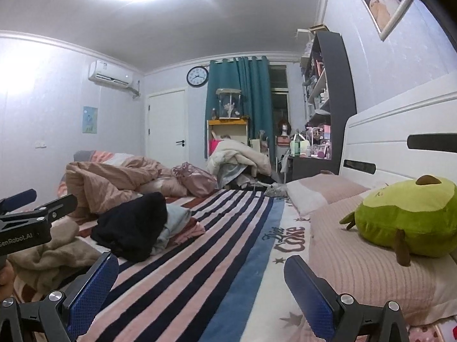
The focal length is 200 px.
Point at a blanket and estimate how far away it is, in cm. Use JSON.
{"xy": [229, 151], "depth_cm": 193.8}
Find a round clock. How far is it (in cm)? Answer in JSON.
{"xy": [197, 77], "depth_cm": 309.9}
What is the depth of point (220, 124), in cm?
296.6
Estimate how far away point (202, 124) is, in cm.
327.4
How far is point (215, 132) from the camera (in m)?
3.083
